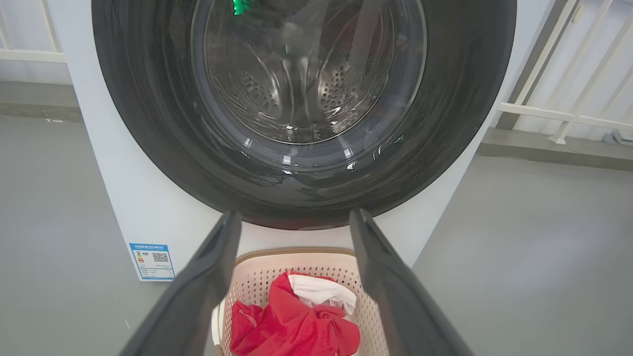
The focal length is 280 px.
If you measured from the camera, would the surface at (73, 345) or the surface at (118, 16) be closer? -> The nearer one is the surface at (118, 16).
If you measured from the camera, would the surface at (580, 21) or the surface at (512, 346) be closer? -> The nearer one is the surface at (512, 346).
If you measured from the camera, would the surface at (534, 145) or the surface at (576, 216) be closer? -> The nearer one is the surface at (576, 216).
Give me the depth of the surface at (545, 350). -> 63.2 centimeters or so.
